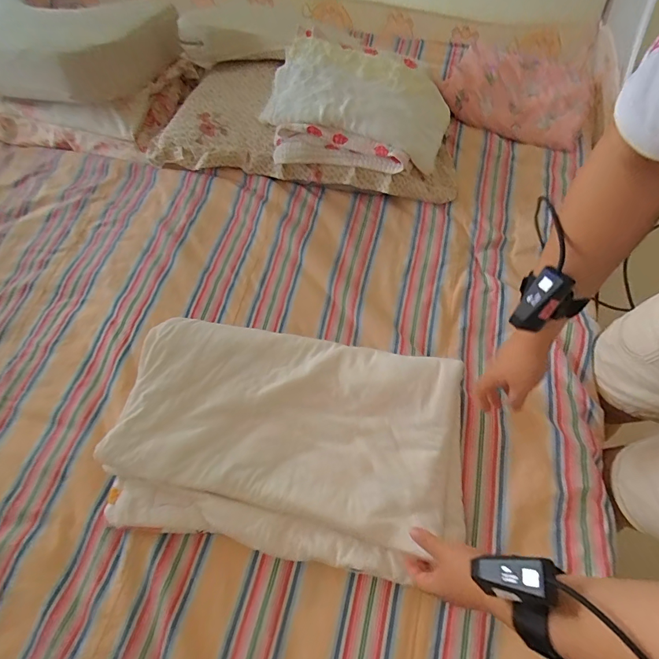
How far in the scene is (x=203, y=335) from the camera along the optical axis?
619 mm

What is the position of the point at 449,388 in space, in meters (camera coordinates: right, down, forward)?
(0.194, 0.096, 0.586)

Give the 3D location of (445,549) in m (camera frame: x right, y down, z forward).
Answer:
(0.138, 0.260, 0.430)

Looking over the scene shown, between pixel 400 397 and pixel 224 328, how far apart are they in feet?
1.074

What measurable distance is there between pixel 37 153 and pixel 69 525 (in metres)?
0.940

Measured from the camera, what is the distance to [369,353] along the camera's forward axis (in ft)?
2.065

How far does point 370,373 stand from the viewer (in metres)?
0.606

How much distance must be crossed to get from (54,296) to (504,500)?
946 millimetres

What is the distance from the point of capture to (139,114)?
2.971ft

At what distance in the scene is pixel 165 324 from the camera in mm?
638

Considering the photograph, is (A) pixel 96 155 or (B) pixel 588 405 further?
(A) pixel 96 155

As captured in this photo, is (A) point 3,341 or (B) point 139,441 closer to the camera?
(B) point 139,441

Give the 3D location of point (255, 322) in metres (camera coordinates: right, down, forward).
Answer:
(-0.149, -0.013, 0.734)

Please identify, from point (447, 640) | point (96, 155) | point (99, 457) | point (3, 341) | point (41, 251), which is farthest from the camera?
point (96, 155)

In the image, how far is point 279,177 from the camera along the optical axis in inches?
34.47

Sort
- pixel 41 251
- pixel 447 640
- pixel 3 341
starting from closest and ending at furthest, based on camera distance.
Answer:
pixel 447 640
pixel 3 341
pixel 41 251

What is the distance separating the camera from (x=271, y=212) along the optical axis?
0.852 metres

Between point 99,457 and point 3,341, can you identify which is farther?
point 3,341

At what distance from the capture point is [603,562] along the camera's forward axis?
48.9 cm

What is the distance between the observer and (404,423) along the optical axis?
577 mm

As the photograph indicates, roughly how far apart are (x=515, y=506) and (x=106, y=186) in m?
1.097

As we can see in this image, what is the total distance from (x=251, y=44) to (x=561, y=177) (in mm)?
794

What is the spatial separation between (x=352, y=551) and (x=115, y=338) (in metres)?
0.586
